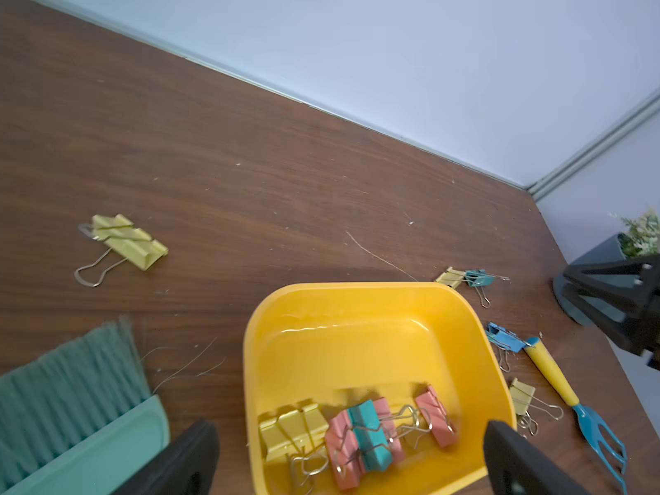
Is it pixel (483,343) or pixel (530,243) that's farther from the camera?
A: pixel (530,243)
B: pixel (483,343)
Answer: A
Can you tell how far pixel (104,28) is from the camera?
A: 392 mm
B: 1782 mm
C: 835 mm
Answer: A
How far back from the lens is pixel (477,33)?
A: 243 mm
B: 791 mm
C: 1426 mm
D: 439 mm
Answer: D
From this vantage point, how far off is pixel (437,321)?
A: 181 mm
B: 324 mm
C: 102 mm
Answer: B
